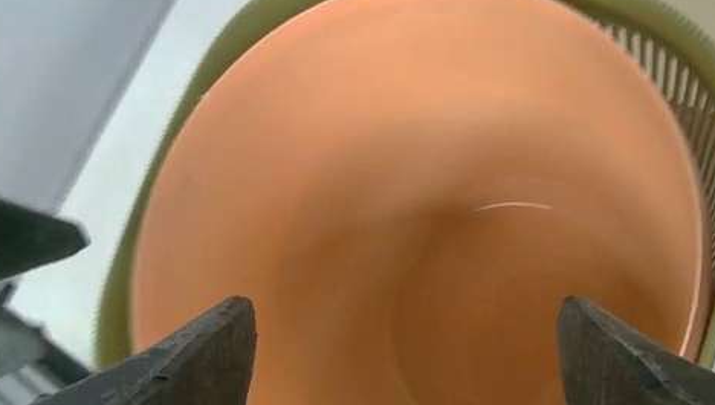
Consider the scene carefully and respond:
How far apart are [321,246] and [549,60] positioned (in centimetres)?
18.4

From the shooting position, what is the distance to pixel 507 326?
0.461 meters

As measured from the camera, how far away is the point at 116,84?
0.834 metres

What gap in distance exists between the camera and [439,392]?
1.522 feet

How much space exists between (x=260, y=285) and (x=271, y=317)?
0.021 meters

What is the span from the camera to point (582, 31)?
25.3cm

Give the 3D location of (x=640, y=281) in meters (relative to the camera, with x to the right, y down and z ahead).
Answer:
(0.188, 0.053, 0.421)

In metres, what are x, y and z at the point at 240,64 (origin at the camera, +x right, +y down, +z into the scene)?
(-0.052, -0.062, 0.309)

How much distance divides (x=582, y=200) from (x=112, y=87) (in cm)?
61.8

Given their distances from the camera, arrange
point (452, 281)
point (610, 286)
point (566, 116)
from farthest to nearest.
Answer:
point (452, 281) > point (610, 286) > point (566, 116)

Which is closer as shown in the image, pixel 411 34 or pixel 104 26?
pixel 411 34

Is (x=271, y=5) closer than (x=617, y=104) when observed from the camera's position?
No

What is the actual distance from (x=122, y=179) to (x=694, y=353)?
0.663 m

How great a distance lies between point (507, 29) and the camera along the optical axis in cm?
29.0

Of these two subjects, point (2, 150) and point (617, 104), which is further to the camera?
point (2, 150)

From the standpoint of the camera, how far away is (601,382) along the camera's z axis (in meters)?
0.112

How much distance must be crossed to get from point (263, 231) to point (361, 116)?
82 mm

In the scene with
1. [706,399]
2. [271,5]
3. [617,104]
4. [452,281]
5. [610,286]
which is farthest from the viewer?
[452,281]

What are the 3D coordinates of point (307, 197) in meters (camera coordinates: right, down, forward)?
(-0.028, -0.002, 0.384)

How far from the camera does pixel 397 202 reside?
1.474 feet

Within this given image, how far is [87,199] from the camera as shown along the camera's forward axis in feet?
2.494

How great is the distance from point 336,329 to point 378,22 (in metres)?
0.208

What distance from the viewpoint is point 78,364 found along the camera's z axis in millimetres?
690
